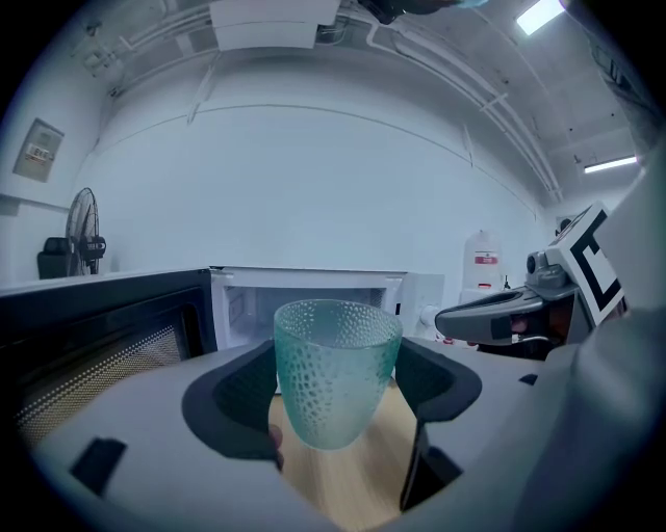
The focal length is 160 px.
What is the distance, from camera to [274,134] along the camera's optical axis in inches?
31.58

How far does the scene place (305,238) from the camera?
2.848ft

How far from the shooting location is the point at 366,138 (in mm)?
926

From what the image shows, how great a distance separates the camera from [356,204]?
3.021 feet

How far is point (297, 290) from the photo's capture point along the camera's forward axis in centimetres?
48.6

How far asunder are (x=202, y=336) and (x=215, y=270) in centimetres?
9.4

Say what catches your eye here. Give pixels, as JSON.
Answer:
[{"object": "green dimpled glass cup", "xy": [336, 371]}]

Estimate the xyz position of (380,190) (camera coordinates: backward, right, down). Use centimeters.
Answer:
(-95.1, 30.2, -49.1)

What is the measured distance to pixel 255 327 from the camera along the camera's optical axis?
1.341 ft

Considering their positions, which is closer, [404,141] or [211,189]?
[211,189]

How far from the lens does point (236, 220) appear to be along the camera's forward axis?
0.783 metres

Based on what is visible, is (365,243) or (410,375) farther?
(365,243)

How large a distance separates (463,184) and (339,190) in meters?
1.231

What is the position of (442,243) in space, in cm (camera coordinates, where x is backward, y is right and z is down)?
(-106.7, 83.6, -16.9)

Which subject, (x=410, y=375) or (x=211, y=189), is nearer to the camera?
(x=410, y=375)

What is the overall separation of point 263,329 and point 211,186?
90.2 centimetres

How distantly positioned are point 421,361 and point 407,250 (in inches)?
41.72

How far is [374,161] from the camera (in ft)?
3.079
